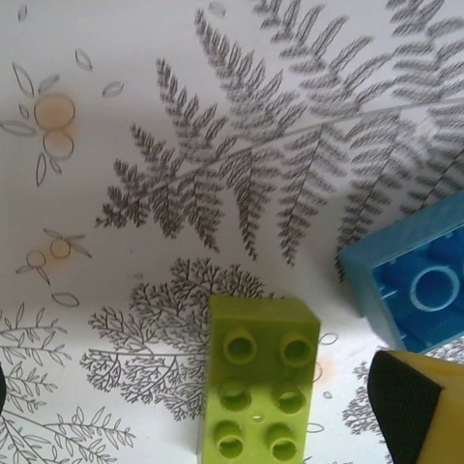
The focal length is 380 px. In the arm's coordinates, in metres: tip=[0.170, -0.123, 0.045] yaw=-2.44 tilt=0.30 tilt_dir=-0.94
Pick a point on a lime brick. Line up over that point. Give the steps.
Lime brick: at (264, 337)
Going straight down, the gripper lands at: (182, 318)
Error right in the image: about 0.024 m
Error up in the image: about 0.001 m
Image right, in the arm's axes = (cos(yaw), sin(yaw)) = (cos(-2.44), sin(-2.44)) = (-0.764, -0.645)
Image up, in the arm's axes = (-sin(yaw), cos(yaw)) = (0.645, -0.764)
Move = error right * image right + error up * image up = 0.024 * (-0.764, -0.645) + 0.001 * (0.645, -0.764) = (-0.018, -0.016) m
New position = tip + move = (0.170, -0.123) + (-0.018, -0.016) = (0.152, -0.139) m
Length of the move = sqrt((-0.018)^2 + (-0.016)^2) = 0.024 m
Lined up already (within 0.02 m)? 0.024 >= 0.02, so no
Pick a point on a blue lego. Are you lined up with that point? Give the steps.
Blue lego: at (414, 273)
Going straight down, the gripper lands at: (182, 318)
Error right in the image: about 0.064 m
Error up in the image: about 0.021 m
Image right, in the arm's axes = (cos(yaw), sin(yaw)) = (cos(-2.44), sin(-2.44)) = (-0.764, -0.645)
Image up, in the arm's axes = (-sin(yaw), cos(yaw)) = (0.645, -0.764)
Move = error right * image right + error up * image up = 0.064 * (-0.764, -0.645) + 0.021 * (0.645, -0.764) = (-0.035, -0.057) m
New position = tip + move = (0.170, -0.123) + (-0.035, -0.057) = (0.135, -0.180) m
Length of the move = sqrt((-0.035)^2 + (-0.057)^2) = 0.067 m
Lined up (within 0.02 m)? 0.067 >= 0.02, so no
